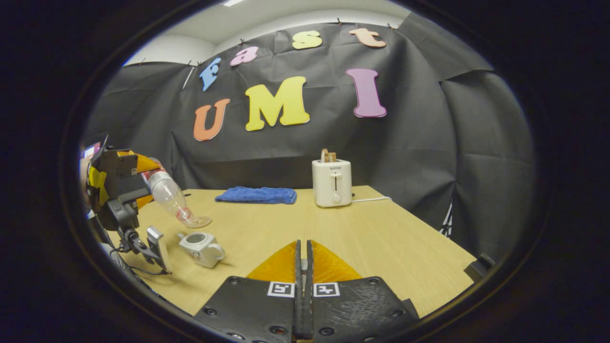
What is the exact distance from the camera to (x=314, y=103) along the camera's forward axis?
2.144 ft

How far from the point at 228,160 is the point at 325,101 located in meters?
0.63

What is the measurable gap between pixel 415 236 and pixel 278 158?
667 millimetres

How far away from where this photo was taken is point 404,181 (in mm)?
618

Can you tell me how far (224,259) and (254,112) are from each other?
780mm

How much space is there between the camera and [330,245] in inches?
10.91

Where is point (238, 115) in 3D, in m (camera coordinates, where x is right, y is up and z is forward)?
(-0.393, 0.397, 0.745)

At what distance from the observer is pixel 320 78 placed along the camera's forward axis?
2.045ft

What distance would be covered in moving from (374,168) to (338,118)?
1.046 feet

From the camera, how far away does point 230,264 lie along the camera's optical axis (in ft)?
0.67

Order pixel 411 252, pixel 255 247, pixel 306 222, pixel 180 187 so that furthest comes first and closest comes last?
pixel 180 187 > pixel 306 222 > pixel 255 247 > pixel 411 252

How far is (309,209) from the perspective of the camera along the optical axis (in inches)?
19.52

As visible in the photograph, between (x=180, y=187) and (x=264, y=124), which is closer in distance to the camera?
(x=264, y=124)

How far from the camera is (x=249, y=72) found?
2.298 ft

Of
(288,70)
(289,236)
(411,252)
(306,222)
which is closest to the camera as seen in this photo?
(411,252)

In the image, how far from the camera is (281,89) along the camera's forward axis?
67.6 centimetres

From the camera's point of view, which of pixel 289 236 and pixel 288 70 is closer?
pixel 289 236

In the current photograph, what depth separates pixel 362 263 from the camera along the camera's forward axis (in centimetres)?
20.5

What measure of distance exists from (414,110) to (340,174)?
0.54 m

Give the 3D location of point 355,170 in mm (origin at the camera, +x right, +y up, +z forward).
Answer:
(232, 30, 699)

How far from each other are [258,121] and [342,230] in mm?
707

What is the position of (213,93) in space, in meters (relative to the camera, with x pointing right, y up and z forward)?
(-0.659, 0.658, 0.766)

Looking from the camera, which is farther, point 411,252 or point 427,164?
point 427,164
